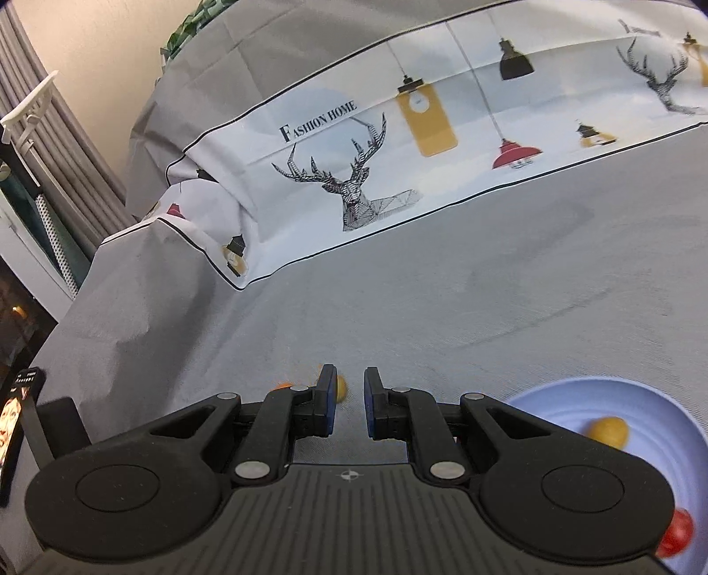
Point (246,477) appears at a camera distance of 55 millimeters.
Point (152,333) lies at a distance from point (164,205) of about 264 millimeters.
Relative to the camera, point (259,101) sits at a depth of 464 millimeters.
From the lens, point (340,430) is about 255 millimeters away.
